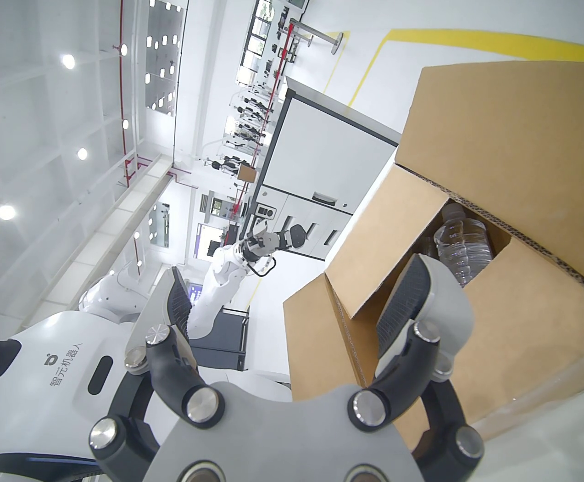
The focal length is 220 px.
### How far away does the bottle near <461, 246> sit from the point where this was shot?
Somewhere near 12.1 in.

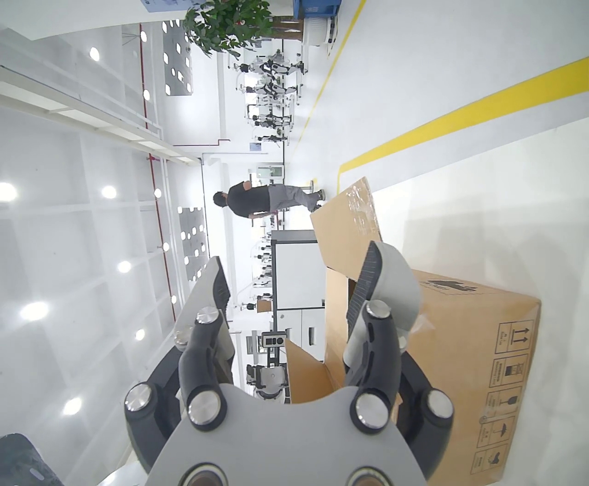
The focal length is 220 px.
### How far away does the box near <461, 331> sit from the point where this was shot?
Somewhere near 8.6 in.

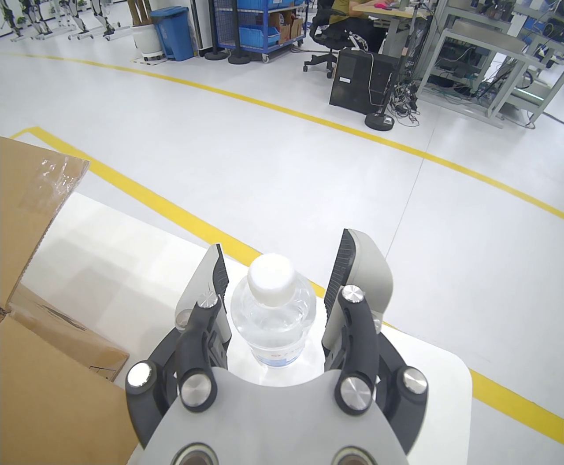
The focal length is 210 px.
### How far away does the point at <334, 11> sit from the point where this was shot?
Somewhere near 90.9 in.

